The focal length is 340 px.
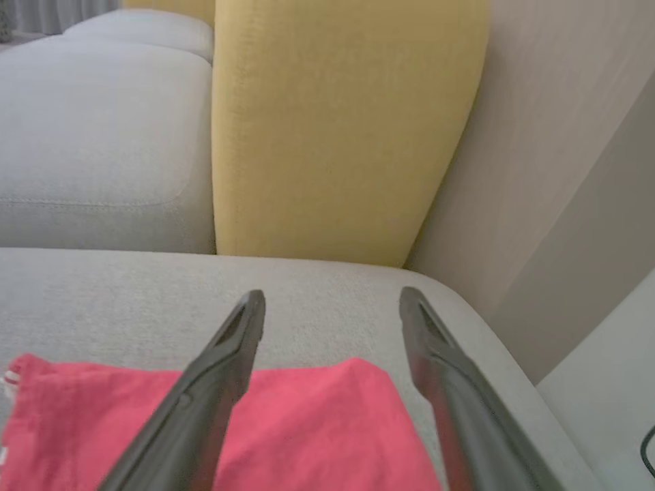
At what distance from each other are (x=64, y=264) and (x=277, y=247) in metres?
0.24

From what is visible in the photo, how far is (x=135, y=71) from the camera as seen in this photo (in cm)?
90.7

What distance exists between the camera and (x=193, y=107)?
796 millimetres

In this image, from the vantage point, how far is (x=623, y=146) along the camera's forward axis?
0.30 metres

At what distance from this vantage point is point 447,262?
491mm

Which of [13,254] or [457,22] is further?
[457,22]

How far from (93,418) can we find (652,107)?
451 mm

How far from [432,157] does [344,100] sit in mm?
137

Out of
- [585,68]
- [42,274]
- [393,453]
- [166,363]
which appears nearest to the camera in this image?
[393,453]

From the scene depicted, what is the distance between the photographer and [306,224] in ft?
1.48

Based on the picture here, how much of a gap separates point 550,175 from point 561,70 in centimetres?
10.6

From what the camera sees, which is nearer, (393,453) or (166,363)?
(393,453)

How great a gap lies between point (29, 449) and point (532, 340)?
0.50 meters

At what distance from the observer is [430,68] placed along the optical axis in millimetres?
370

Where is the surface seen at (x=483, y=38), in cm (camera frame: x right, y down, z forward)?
(16.8, -22.3, 37.4)

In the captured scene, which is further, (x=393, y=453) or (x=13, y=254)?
(x=13, y=254)

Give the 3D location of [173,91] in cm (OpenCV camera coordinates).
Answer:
(-37.5, -37.6, 84.5)

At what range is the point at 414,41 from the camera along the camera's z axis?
1.160ft

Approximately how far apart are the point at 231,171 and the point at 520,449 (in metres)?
0.41

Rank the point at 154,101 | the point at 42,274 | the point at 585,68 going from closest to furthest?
the point at 42,274, the point at 585,68, the point at 154,101

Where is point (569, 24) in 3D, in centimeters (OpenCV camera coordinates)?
(24.0, -22.0, 34.0)

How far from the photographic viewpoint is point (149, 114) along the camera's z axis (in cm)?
67.9

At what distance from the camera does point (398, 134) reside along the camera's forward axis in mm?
402
